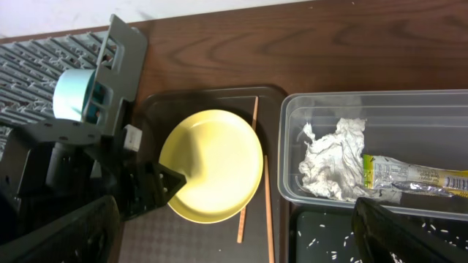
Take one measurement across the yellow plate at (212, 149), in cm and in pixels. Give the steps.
True span ~ 18.9 cm
Opposite edges: (201, 111), (224, 219)
Span in the image = sqrt((224 - 201)**2 + (219 - 111)**2) = 110 px
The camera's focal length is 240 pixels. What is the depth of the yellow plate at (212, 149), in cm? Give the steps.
Depth = focal length * true span / span in the image = 240 * 18.9 / 110 = 41.2 cm
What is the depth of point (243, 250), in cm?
35.3
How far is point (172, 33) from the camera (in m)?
0.526
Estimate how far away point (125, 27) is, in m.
0.473
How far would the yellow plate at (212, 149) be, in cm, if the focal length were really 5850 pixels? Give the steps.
Depth = focal length * true span / span in the image = 5850 * 18.9 / 110 = 1005.1 cm
